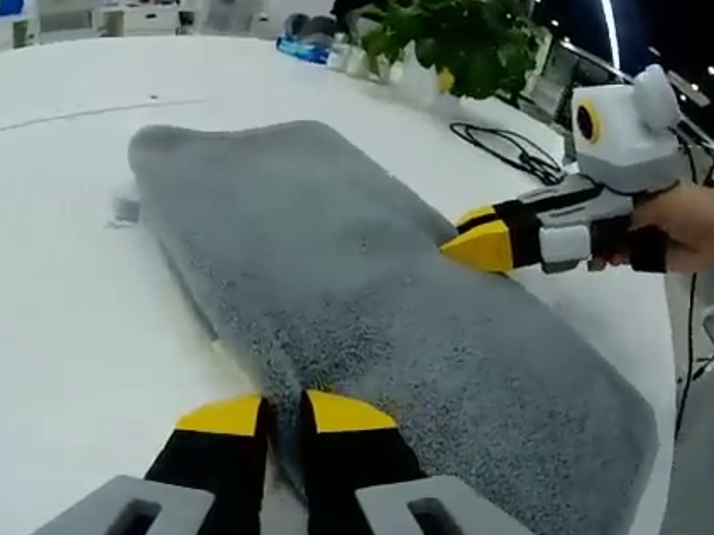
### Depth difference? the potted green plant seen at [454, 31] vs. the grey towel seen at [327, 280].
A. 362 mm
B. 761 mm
A

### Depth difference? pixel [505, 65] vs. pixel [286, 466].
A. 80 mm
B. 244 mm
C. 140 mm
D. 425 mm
D

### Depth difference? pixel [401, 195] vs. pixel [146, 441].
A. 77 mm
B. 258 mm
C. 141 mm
C

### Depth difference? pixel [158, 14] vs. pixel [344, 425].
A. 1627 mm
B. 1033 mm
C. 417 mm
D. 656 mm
A

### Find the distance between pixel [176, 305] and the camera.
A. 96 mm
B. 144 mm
B

